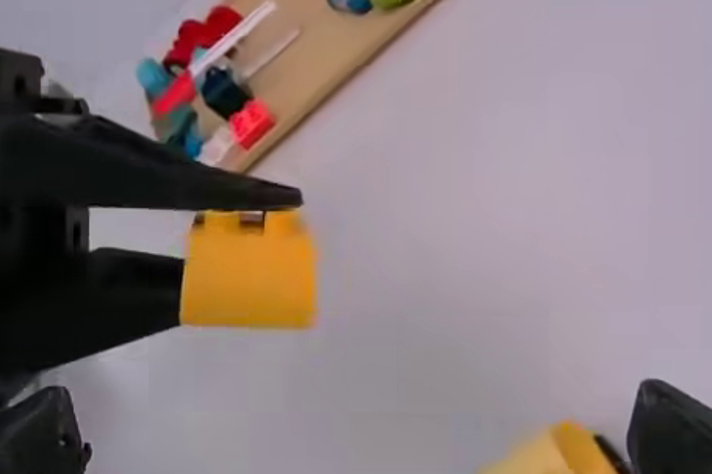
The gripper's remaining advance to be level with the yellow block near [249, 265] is 5 cm.
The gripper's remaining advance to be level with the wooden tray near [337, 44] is 44 cm.
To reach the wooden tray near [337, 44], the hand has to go left.
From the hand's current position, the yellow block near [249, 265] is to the left.
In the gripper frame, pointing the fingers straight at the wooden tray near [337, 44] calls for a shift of 1 cm to the left and 4 cm down.
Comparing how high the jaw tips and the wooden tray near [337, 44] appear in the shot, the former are lower.
